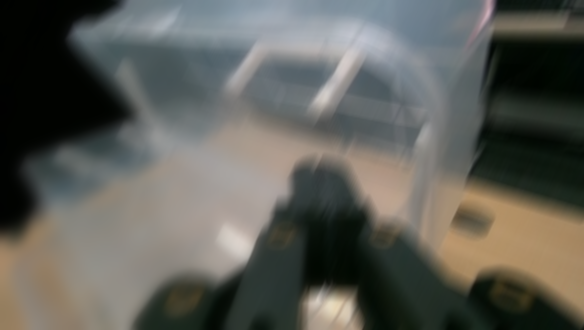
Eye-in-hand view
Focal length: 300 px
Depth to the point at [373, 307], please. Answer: 7 centimetres
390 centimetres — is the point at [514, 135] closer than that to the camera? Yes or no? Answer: Yes
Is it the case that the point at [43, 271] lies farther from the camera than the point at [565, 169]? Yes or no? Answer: No
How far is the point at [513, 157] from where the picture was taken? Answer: 163 centimetres
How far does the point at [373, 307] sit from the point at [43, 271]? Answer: 34 centimetres
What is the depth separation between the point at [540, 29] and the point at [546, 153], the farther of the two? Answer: 70 centimetres
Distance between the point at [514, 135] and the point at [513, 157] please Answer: 28 centimetres
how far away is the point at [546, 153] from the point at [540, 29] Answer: 100 centimetres
